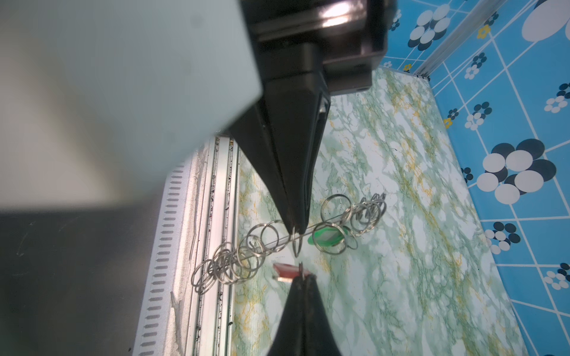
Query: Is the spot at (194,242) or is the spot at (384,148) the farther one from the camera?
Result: spot at (384,148)
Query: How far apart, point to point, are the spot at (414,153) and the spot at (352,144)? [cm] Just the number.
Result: 22
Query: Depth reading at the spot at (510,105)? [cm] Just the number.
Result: 59
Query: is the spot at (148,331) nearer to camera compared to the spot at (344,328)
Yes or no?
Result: Yes
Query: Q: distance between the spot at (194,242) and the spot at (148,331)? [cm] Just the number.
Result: 13
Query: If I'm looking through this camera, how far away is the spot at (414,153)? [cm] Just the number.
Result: 63
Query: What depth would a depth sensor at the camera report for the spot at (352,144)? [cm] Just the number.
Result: 56
